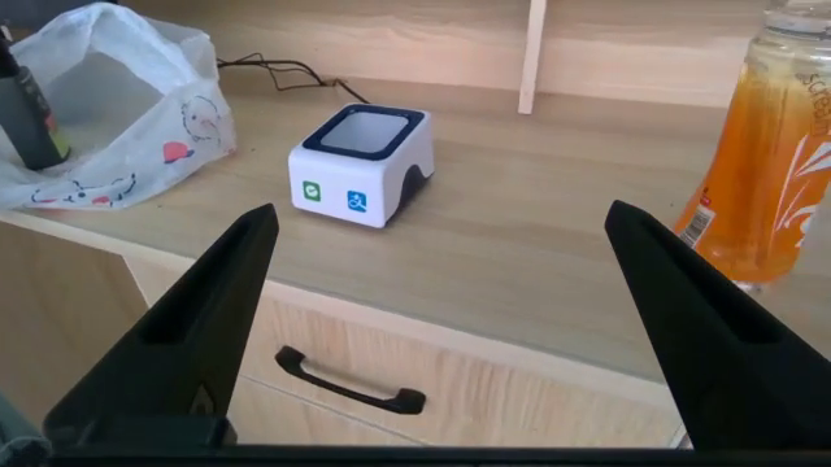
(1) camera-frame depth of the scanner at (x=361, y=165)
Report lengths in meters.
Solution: It's roughly 0.337 meters from the lens.
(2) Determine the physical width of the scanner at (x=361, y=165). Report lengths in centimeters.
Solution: Around 13.6 centimeters across.
